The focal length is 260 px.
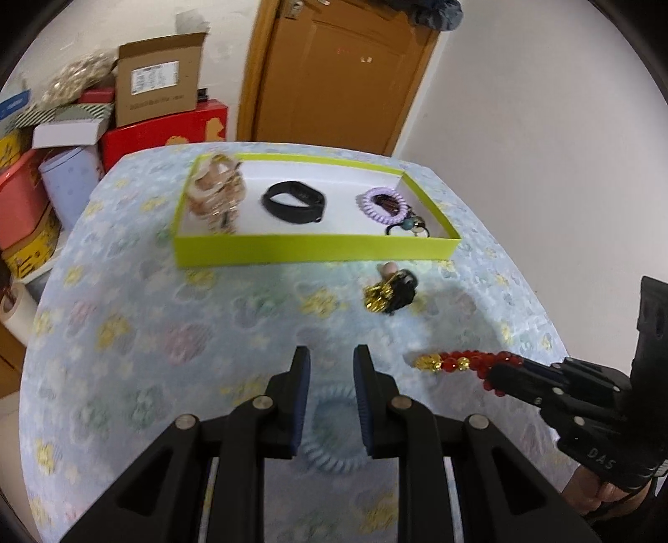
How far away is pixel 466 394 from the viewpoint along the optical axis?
170 mm

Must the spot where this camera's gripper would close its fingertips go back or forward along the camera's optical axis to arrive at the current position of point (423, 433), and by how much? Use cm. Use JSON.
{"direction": "back", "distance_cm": 6.8}

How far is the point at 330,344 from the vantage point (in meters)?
0.17

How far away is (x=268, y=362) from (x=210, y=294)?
0.07 meters

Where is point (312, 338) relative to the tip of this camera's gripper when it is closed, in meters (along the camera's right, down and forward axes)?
(-0.012, 0.001, 0.042)

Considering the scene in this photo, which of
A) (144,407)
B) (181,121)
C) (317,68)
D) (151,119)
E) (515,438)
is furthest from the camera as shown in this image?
(317,68)

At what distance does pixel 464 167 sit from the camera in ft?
3.54

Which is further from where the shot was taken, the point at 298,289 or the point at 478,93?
the point at 478,93

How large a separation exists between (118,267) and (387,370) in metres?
0.23

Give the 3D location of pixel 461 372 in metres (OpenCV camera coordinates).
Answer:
(0.108, 0.070, 0.183)

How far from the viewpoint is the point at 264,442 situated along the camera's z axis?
0.07 m

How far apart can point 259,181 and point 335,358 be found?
0.23 meters

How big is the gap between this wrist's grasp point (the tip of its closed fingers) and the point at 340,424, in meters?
0.05

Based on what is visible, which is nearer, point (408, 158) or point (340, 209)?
point (340, 209)

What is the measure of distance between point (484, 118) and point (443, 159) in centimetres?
34.5

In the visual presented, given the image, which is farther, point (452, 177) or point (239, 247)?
point (452, 177)

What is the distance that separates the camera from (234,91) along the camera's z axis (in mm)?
665

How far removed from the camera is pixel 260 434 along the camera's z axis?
0.222ft

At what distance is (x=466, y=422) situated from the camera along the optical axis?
0.07m

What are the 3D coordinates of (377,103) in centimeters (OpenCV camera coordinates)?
(22.9, -89.1, 100.2)

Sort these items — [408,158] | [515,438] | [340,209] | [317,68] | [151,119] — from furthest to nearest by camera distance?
1. [408,158]
2. [317,68]
3. [151,119]
4. [340,209]
5. [515,438]

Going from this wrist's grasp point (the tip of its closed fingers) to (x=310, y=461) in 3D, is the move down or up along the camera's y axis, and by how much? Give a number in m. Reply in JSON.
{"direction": "down", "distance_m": 0.064}

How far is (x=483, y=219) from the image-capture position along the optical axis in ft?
3.60

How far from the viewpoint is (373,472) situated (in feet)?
0.40

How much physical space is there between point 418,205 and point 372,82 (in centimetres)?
100.2

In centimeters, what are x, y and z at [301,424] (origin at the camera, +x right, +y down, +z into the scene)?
(-1.0, 4.8, 8.0)

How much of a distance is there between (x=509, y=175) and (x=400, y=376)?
1213 mm
